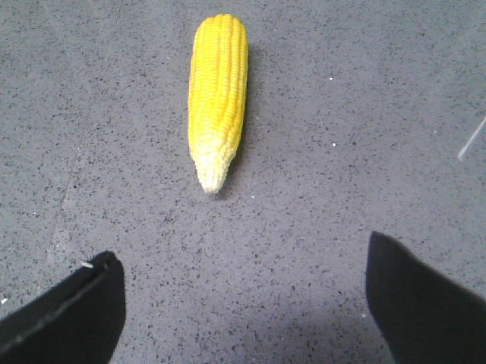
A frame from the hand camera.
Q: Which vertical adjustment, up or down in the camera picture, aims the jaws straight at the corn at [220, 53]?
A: up
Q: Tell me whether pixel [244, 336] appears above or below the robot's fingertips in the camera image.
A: below
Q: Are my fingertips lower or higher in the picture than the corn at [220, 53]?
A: lower
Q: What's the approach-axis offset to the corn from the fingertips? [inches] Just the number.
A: 9.4
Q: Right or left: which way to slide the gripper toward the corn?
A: left
